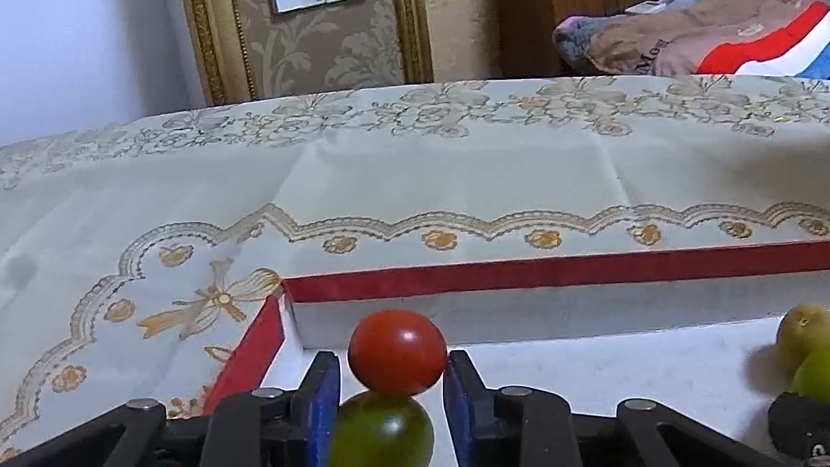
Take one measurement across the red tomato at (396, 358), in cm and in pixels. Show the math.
Physical size ≈ 2.2 cm
Edge pixels: (392, 395), (402, 309)
Size in pixels = √((402 - 392)² + (395 - 309)²) = 87 px
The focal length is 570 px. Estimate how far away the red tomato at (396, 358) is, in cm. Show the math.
Distance = focal length · physical size / size in pixels = 570 · 2.2 / 87 = 14.4 cm
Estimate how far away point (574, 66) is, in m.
1.01
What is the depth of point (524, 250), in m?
0.28
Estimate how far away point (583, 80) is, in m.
0.50
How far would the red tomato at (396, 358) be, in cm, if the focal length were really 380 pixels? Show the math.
Distance = focal length · physical size / size in pixels = 380 · 2.2 / 87 = 9.6 cm
